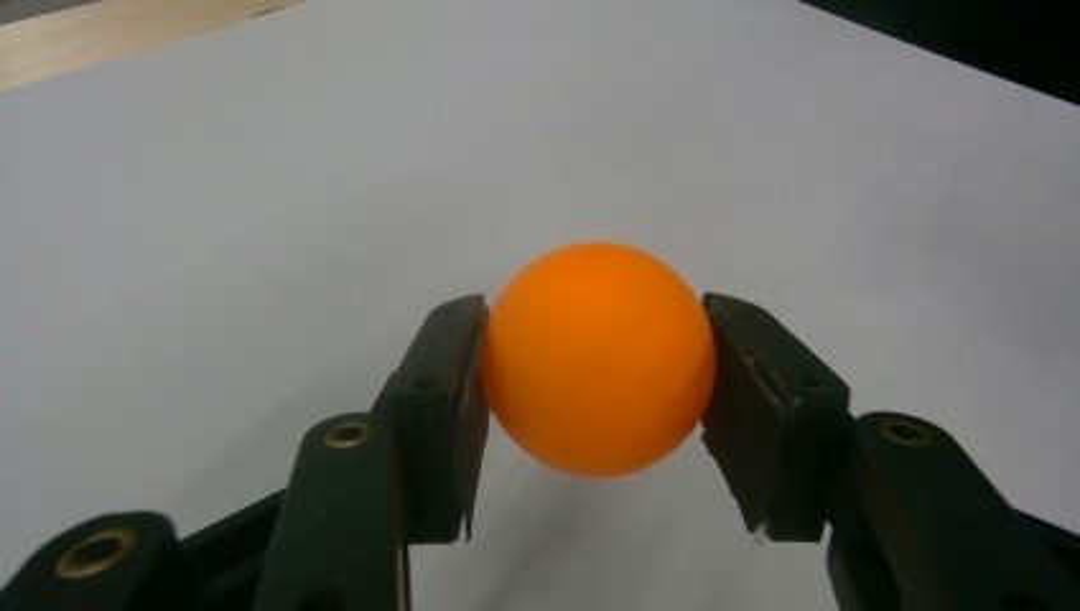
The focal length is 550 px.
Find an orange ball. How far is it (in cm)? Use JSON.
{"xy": [597, 337], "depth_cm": 6.9}
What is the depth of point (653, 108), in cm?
26.3
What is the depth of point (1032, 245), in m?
0.233
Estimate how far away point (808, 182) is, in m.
0.242
